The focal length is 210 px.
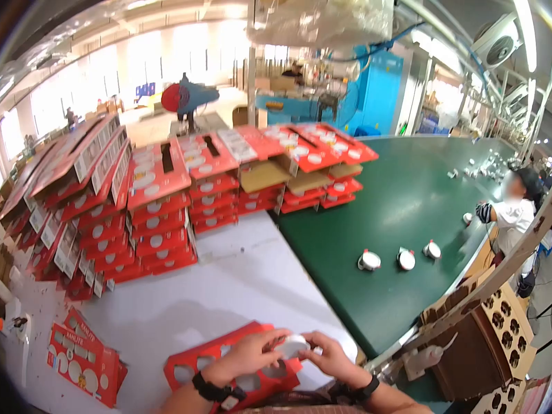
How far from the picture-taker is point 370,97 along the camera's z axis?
297.7 cm

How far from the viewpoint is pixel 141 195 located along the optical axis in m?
0.46

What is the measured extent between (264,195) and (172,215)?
16.68 inches

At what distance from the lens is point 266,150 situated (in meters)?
0.76

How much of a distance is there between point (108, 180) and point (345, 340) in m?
0.79

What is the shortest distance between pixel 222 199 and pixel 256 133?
33.9cm

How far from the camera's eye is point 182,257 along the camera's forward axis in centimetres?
64.9

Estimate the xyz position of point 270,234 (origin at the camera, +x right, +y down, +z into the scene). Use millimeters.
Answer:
(-23, 112, 850)

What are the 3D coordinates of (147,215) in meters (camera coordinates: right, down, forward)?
(-0.375, 0.022, 0.537)

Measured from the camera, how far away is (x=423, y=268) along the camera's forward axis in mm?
697

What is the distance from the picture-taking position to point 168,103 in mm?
1285

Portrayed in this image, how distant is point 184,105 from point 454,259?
1.94m

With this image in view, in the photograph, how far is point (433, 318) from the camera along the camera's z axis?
454 millimetres

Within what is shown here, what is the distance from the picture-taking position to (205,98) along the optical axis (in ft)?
4.53

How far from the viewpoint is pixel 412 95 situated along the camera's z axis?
328.0cm

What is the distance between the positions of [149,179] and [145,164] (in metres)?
0.10

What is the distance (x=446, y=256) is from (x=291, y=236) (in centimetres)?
74.4

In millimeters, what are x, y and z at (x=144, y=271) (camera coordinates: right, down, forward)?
(-463, 219, 615)
